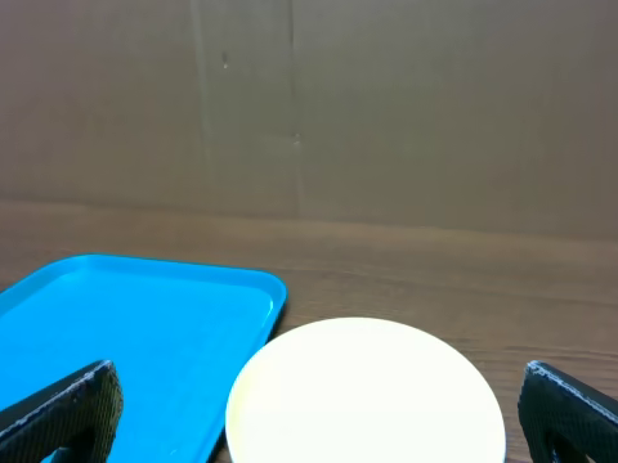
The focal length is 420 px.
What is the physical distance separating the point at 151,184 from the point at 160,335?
1.221 ft

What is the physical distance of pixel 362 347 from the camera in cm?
35.2

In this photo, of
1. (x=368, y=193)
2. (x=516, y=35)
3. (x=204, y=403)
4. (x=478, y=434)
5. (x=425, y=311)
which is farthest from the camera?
(x=368, y=193)

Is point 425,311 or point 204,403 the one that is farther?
point 425,311

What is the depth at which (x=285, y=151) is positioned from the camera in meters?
0.631

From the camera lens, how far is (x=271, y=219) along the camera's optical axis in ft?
2.201

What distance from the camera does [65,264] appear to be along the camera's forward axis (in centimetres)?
51.3

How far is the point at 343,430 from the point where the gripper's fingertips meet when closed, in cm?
22.2

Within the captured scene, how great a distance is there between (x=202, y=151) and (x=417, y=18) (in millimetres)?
365

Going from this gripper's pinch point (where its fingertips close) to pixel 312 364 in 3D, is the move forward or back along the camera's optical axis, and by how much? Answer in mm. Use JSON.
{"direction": "forward", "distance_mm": 245}

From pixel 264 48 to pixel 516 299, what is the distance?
17.89 inches

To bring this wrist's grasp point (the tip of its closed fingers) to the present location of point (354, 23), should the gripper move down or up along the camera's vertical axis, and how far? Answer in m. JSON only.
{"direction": "up", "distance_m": 0.305}

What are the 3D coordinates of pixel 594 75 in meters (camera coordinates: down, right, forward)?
(-0.193, 0.352, 0.502)

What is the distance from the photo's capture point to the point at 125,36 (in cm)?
61.4

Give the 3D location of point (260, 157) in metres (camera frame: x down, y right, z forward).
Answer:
(-0.114, -0.074, 0.644)

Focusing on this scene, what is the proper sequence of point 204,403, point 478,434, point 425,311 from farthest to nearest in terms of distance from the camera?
1. point 425,311
2. point 204,403
3. point 478,434

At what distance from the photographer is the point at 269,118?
61.6 cm

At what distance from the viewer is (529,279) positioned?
48.5cm

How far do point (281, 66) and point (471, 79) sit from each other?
0.841 feet

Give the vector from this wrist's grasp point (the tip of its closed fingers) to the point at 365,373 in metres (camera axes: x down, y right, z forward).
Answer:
(0.080, 0.043, 0.240)

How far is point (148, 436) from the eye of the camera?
0.984ft

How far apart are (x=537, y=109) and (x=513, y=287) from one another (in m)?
0.239

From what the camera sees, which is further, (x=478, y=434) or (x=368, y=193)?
(x=368, y=193)

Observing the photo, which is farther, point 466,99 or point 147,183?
point 147,183

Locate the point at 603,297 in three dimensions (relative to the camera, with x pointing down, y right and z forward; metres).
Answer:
(0.073, 0.324, 0.449)

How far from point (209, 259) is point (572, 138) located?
0.502m

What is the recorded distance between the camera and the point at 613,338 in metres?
0.387
